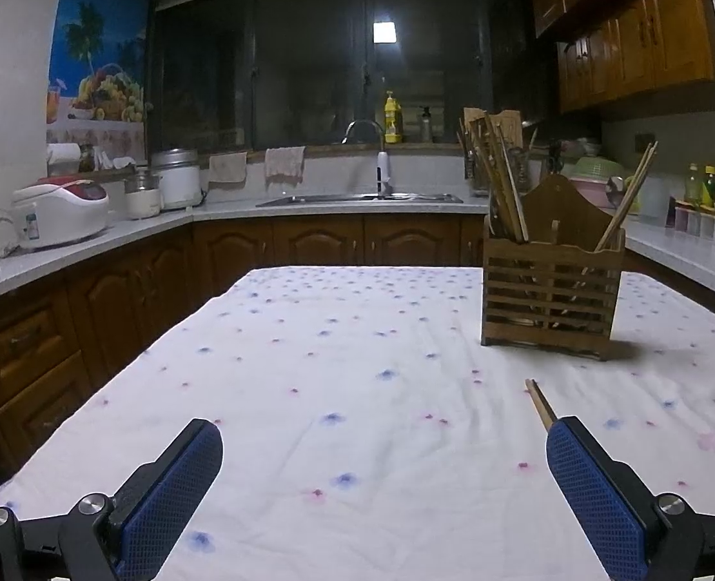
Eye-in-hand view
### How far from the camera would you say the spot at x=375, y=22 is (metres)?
around 1.837 metres

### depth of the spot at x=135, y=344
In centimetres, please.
around 116.9 centimetres

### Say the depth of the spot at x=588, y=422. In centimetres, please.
around 26.0 centimetres

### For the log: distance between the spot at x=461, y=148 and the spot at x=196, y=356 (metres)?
around 1.693 metres

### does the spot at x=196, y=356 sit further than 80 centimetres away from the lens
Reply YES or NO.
NO

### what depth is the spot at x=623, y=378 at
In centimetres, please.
around 31.2 centimetres

